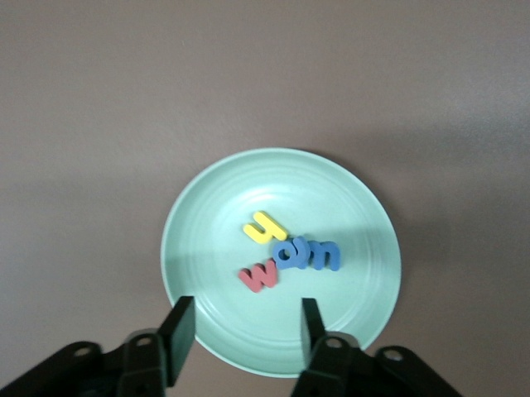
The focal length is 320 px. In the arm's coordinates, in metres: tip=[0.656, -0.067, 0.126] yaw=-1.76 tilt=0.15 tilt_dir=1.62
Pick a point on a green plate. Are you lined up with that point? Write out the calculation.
Green plate: pixel (310, 194)
Spot straight below the gripper: (275, 257)
Error right in the picture ≈ 0.029 m
Error up in the picture ≈ 0.054 m
Picture right, in the arm's axes = (cos(yaw), sin(yaw)) = (cos(-1.76), sin(-1.76)) = (-0.188, -0.982)
Picture up, in the arm's axes = (-sin(yaw), cos(yaw)) = (0.982, -0.188)
Move = error right * picture right + error up * picture up = 0.029 * (-0.188, -0.982) + 0.054 * (0.982, -0.188) = (0.048, -0.039) m
Goal = tip + move = (0.656, -0.067) + (0.048, -0.039) = (0.704, -0.106) m
Length of the move = sqrt(0.048^2 + (-0.039)^2) = 0.062 m
Lined up (within 0.02 m)? 0.062 >= 0.02, so no
